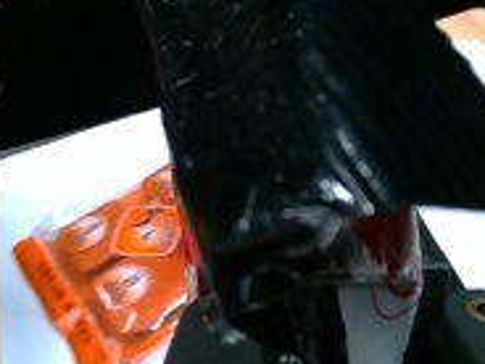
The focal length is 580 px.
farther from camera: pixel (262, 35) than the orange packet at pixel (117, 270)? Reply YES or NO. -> NO
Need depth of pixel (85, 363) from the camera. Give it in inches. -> 15.1
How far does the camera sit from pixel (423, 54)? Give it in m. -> 0.062
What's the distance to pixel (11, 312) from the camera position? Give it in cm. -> 43.5
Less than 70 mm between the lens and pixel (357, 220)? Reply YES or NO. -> YES
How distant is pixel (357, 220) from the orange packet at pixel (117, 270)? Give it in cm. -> 38.4
